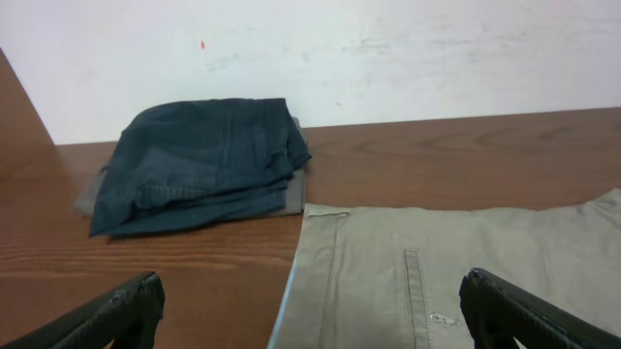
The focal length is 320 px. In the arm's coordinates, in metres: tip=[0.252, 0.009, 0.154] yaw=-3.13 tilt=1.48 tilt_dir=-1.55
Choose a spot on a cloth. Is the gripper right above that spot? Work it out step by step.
Cloth: pixel (210, 154)
Spot straight below the gripper: below the picture
Offset right in the picture ~ -0.145 m
Offset up in the picture ~ 0.318 m
Picture right, in the arm's axes = (cos(yaw), sin(yaw)) = (cos(-3.13), sin(-3.13)) = (-1.000, -0.012)
Picture up, in the arm's axes = (-sin(yaw), cos(yaw)) = (0.012, -1.000)
Move = offset right * picture right + offset up * picture up = -0.145 * (-1.000, -0.012) + 0.318 * (0.012, -1.000) = (0.149, -0.316) m
Goal = tip + move = (0.252, 0.009) + (0.149, -0.316) = (0.401, -0.307) m
Distance to move = sqrt(0.149**2 + (-0.316)**2) = 0.349 m
Lined up (within 0.02 m)? 0.349 >= 0.02, so no
